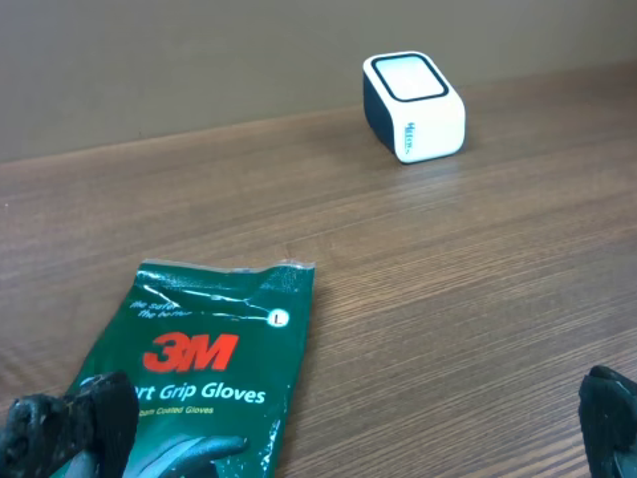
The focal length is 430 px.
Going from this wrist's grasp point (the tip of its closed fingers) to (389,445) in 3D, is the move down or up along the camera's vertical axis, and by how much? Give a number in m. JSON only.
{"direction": "down", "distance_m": 0.080}

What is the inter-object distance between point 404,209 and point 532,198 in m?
0.131

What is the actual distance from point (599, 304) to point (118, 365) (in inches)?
12.98

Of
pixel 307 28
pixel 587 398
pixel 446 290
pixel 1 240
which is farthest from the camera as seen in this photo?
pixel 307 28

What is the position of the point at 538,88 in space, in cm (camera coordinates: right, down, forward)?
(34.2, -23.5, 63.8)

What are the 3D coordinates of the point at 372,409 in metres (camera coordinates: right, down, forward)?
(0.032, 0.101, 0.252)

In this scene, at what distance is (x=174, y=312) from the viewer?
309 millimetres

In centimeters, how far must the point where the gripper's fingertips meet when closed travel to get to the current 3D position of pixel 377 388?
18.0

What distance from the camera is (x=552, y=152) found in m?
0.479

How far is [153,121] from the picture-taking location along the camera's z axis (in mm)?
569

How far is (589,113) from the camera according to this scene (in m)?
0.554

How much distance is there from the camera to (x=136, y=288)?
0.328 meters

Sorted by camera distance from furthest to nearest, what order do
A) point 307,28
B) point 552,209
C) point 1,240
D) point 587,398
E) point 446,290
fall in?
point 307,28 → point 1,240 → point 552,209 → point 446,290 → point 587,398

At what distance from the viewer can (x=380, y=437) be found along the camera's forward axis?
0.239 metres

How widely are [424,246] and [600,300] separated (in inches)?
5.54

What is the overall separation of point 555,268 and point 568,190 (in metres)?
0.130

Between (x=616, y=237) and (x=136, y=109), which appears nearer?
(x=616, y=237)

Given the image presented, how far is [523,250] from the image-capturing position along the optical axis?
0.350 metres

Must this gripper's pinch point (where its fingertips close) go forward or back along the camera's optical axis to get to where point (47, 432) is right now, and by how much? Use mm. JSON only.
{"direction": "back", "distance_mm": 22}

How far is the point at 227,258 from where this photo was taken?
1.229ft

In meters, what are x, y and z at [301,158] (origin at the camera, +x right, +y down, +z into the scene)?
(-0.018, -0.093, 0.504)

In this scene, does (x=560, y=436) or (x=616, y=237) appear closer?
(x=560, y=436)

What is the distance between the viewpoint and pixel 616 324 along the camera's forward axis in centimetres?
28.1

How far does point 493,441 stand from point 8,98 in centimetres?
59.0

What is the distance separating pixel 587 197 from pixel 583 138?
0.459 ft

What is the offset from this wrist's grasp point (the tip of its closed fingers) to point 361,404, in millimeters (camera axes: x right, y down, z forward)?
(17, 65, 161)

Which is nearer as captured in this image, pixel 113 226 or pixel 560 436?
pixel 560 436
